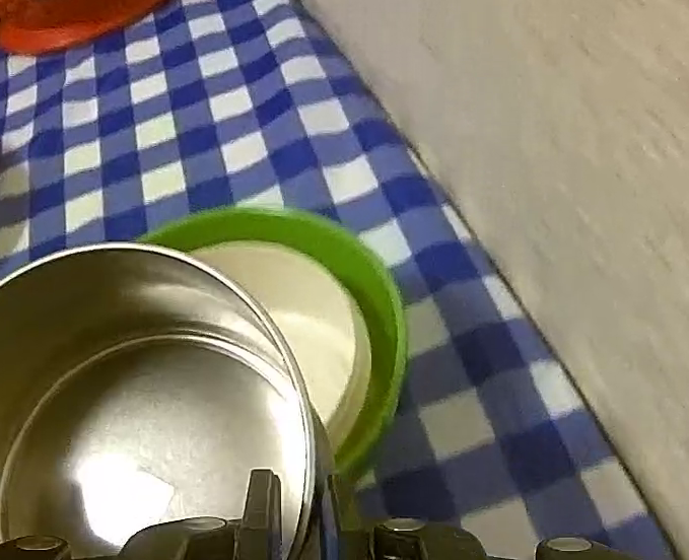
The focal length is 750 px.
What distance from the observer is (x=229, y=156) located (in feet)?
1.567

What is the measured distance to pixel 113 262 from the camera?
0.169 m

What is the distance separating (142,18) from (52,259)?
50.8 centimetres

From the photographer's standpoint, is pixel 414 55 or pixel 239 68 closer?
pixel 414 55

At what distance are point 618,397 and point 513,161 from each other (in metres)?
0.109

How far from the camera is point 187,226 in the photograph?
331 mm

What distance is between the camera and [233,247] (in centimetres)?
32.4

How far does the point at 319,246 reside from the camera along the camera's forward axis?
12.44 inches

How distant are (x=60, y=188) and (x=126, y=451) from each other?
357 millimetres

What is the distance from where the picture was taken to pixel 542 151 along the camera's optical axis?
11.36 inches

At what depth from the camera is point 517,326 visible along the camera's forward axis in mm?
357

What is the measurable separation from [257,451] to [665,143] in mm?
140

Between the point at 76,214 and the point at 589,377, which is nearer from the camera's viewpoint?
the point at 589,377

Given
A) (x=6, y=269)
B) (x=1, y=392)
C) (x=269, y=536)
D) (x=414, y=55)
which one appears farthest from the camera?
(x=6, y=269)

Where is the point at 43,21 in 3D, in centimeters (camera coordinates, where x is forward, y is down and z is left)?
(59.1, -22.5, 25.6)

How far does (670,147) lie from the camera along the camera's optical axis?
20.1 cm

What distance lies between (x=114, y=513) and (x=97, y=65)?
1.603 feet

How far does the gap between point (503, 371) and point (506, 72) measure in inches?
5.32

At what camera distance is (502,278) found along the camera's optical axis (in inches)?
15.43

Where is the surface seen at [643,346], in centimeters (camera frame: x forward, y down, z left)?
(26.4, 2.4, -11.0)

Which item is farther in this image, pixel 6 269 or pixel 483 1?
pixel 6 269

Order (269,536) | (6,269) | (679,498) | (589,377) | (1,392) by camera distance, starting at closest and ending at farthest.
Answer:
(269,536)
(1,392)
(679,498)
(589,377)
(6,269)

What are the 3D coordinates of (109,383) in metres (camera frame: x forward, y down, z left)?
(0.187, 0.026, 0.060)
